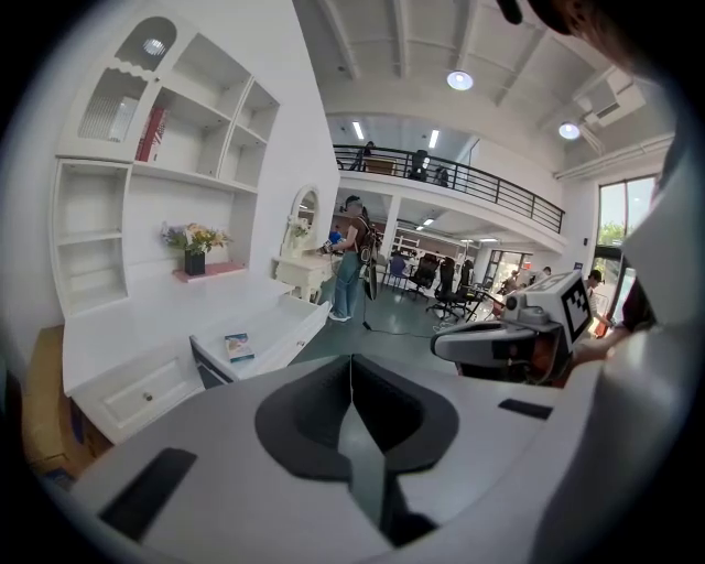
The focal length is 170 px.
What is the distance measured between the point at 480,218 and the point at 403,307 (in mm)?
3209

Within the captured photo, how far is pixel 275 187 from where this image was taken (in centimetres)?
131.1

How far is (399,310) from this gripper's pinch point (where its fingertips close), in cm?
304.0

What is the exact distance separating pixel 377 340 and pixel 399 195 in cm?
362.4

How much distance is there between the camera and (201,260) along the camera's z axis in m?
0.700

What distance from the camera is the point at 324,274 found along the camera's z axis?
181.9 cm

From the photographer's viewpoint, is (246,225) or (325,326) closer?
(246,225)

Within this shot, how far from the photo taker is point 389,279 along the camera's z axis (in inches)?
163.48

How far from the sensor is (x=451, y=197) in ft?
11.859

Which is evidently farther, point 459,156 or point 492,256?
point 492,256

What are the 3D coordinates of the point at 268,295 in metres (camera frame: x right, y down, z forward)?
(-0.411, 0.087, 0.770)

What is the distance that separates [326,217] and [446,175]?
11.948ft

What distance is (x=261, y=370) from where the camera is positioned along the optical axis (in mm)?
411

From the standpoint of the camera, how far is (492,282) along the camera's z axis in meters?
5.760

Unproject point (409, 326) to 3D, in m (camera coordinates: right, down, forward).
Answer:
(0.895, 0.748, 2.422)

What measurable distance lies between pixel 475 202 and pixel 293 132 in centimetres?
436.8

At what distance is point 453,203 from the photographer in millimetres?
3637

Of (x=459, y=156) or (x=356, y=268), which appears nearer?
(x=356, y=268)

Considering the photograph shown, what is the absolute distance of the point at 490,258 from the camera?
5851 mm

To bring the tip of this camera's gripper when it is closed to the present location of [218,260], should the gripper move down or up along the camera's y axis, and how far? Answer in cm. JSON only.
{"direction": "up", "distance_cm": 17.5}

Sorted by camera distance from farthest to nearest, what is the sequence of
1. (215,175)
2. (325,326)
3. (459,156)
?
(459,156) > (325,326) > (215,175)

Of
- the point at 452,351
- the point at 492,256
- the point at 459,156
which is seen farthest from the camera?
the point at 492,256

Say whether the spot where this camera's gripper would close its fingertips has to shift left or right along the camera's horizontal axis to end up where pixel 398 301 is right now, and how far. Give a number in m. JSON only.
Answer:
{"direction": "right", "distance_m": 0.983}

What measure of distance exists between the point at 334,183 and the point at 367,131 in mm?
3676

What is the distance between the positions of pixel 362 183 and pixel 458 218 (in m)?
3.017

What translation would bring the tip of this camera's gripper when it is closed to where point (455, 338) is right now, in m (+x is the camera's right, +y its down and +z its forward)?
(0.088, 0.002, 0.023)

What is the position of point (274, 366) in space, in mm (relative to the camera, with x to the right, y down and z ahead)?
(-251, 291, 482)
